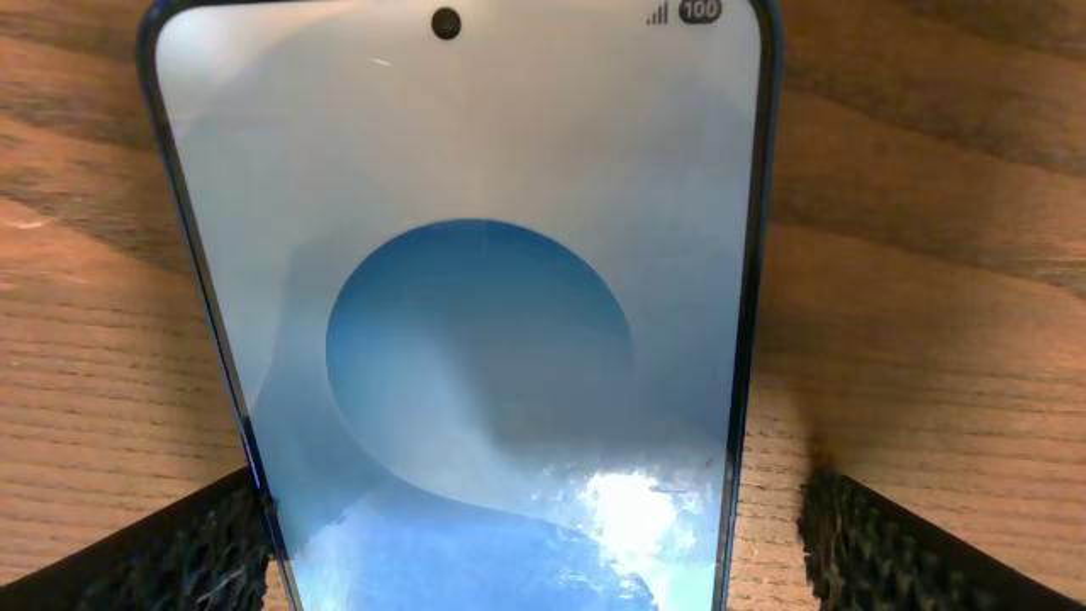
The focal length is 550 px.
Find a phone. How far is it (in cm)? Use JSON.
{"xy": [469, 170], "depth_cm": 7.5}
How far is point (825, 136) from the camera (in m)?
0.074
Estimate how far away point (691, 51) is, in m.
0.070
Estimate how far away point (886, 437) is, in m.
0.091
